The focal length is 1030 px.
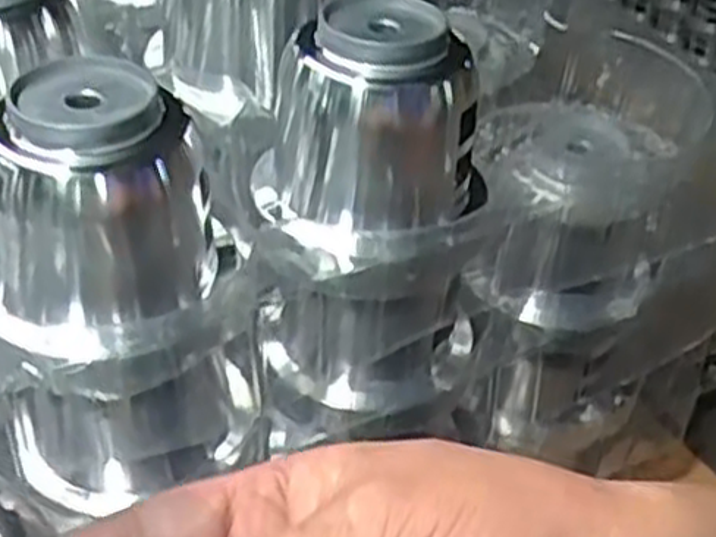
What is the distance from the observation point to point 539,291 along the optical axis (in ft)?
1.464

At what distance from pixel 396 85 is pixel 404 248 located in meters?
0.056

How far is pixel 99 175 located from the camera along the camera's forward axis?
312mm

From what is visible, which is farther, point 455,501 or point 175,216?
point 175,216

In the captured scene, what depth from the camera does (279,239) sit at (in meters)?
0.378

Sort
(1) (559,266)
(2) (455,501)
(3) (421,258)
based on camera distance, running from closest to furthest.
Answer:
(2) (455,501), (3) (421,258), (1) (559,266)

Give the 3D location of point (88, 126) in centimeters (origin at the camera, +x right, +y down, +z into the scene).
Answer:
(-8.0, -4.2, 30.7)

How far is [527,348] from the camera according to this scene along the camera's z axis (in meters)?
0.477

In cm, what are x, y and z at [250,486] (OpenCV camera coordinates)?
(-2.4, 4.8, 22.8)

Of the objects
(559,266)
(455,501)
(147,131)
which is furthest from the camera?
(559,266)

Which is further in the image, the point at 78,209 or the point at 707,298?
the point at 707,298

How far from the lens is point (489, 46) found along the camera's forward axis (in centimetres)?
53.2

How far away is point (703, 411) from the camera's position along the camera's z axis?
1804 millimetres

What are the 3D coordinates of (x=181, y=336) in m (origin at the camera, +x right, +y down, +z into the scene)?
(-0.055, 0.021, 0.323)

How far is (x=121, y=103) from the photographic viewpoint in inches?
12.70

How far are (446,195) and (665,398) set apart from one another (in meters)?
0.246

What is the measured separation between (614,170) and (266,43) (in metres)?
0.159

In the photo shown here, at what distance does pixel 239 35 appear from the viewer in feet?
1.451

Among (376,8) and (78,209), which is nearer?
(78,209)

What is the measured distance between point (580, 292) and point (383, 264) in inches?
4.64

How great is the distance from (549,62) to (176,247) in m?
0.267

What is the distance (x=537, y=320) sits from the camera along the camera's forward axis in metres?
0.464

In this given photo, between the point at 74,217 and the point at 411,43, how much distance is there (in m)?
0.128
